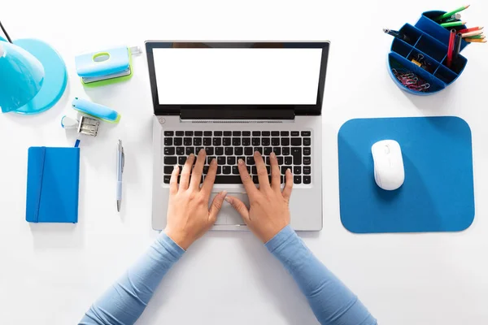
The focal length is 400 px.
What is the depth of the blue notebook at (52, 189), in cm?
84.4
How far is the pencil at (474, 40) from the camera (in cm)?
79.7
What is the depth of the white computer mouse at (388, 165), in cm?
81.1
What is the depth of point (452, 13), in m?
0.803
